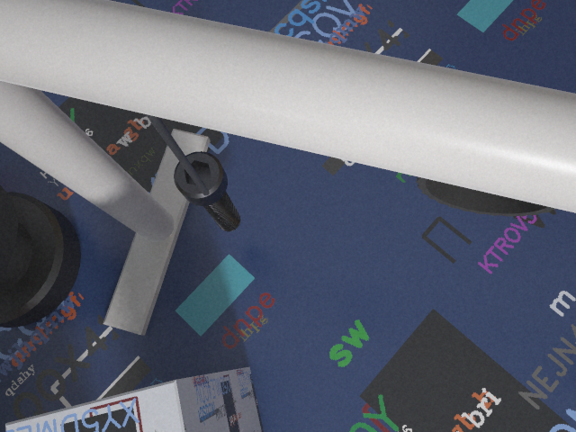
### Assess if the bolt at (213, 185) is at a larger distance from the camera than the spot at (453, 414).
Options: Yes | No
No

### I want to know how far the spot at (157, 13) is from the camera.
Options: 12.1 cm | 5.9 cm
12.1 cm

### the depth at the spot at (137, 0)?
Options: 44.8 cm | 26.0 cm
44.8 cm

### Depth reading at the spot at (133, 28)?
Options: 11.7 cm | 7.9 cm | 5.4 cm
11.7 cm

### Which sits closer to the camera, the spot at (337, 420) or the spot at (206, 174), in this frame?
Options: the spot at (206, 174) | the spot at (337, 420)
the spot at (206, 174)

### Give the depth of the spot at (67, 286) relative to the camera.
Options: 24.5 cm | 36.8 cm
36.8 cm

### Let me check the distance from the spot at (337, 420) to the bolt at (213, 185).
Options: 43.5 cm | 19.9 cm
19.9 cm

